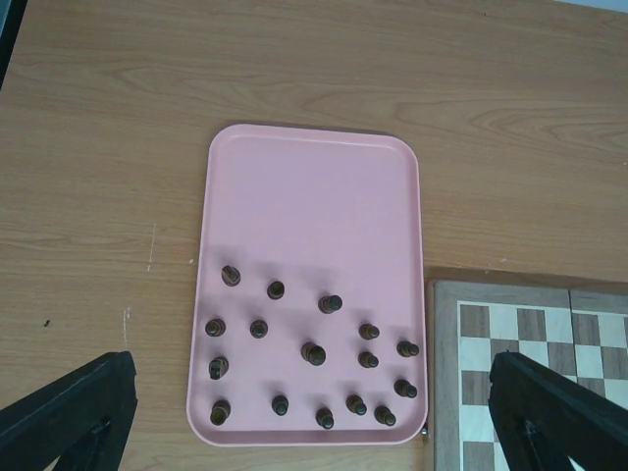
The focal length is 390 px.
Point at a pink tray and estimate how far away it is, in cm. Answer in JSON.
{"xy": [304, 186], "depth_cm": 40.2}
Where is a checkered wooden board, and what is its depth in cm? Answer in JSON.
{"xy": [471, 294], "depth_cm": 37.5}
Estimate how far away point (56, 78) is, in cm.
39.8
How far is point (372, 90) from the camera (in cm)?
44.1
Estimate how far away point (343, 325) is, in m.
0.375
